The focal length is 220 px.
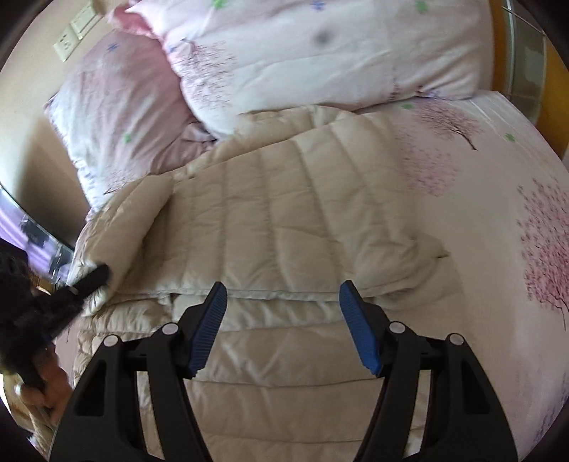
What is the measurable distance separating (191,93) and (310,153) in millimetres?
245

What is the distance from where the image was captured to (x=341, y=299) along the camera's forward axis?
107mm

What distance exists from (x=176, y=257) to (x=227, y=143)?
164 mm

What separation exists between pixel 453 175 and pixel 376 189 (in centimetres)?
11.4

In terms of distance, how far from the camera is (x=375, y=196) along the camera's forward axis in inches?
6.21

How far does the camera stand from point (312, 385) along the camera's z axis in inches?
4.30

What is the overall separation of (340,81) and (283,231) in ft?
0.721

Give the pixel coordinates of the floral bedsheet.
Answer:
[498,213]

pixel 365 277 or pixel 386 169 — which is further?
pixel 386 169

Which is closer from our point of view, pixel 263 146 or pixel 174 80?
pixel 263 146

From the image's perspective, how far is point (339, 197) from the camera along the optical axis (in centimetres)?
17.4

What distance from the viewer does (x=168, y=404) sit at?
1.57 inches

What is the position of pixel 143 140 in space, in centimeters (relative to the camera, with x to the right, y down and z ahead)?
(-26.0, -17.5, 32.5)

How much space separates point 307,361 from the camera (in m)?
0.118

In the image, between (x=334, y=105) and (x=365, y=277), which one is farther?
(x=334, y=105)

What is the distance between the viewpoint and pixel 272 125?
25.2cm

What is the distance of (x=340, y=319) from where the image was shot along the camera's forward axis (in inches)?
5.23

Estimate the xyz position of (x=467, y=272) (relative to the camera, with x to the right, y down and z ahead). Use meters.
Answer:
(0.146, 0.031, 0.125)
